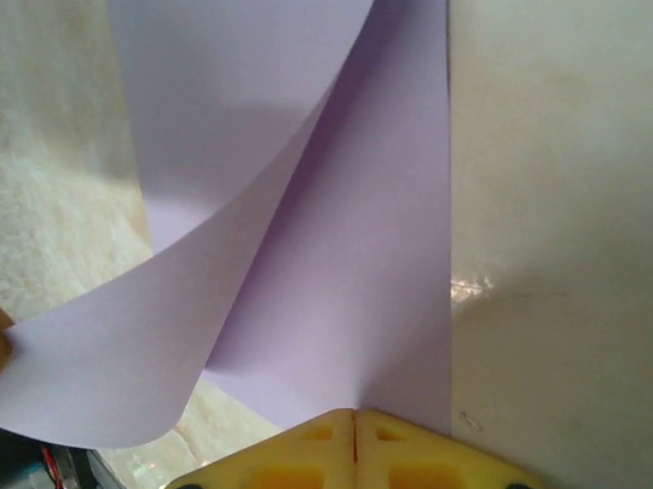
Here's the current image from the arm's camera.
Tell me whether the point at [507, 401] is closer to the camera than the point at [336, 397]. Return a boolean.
true
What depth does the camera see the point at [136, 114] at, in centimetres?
13.1
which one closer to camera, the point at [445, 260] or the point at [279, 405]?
point at [445, 260]
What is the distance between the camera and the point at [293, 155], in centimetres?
8.3
